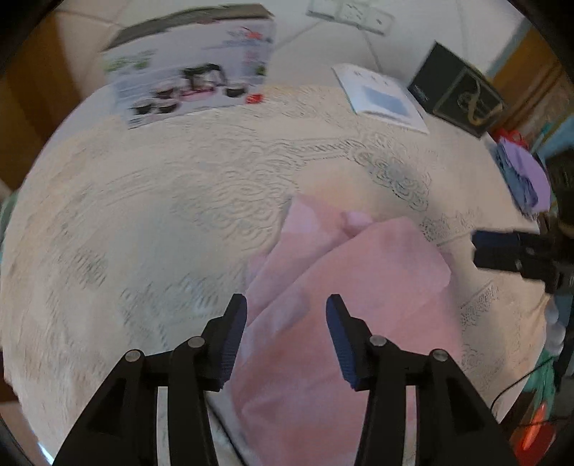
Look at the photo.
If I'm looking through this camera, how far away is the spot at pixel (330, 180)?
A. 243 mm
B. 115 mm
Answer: A
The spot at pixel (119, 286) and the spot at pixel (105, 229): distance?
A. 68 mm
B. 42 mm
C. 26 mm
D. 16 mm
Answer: A
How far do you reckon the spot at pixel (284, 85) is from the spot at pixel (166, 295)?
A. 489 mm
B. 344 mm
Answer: B
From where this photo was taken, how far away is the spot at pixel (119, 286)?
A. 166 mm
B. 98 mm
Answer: A
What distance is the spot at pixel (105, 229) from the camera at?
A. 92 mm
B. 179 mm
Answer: B
